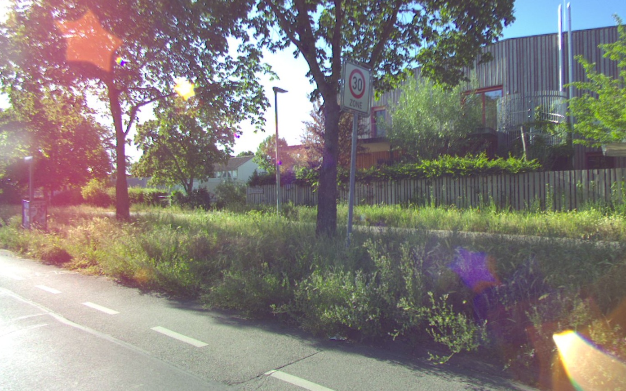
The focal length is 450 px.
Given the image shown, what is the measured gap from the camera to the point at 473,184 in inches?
637

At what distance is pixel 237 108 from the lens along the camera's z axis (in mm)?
14674

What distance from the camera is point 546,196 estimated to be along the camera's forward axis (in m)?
14.5

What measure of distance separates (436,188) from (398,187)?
5.58 feet

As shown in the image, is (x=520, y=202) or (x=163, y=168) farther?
(x=163, y=168)

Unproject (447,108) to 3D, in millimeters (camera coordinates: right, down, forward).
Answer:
(6131, -3860, 20193)

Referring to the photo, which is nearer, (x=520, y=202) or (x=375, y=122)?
(x=520, y=202)

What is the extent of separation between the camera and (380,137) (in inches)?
874

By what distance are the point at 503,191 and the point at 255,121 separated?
9.26 metres

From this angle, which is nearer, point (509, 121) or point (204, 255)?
point (204, 255)

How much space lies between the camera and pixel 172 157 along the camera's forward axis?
27.4m

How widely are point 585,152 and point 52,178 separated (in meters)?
49.0

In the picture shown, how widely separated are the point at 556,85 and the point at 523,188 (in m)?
8.26

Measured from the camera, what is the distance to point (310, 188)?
2161cm

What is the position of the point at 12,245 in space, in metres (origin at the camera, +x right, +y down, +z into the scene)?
(-8.39, 1.36, 12.71)

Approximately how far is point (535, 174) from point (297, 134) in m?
11.7

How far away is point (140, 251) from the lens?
975cm

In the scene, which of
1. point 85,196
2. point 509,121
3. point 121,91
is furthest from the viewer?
point 85,196

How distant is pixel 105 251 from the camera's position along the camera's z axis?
31.3ft

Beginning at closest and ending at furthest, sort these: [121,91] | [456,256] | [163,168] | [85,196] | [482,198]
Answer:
[456,256] < [121,91] < [482,198] < [163,168] < [85,196]

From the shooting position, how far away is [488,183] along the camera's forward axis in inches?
625

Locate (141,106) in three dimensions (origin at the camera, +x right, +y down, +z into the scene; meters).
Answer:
(-5.74, -2.90, 15.09)

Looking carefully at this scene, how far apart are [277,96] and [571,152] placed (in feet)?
41.3
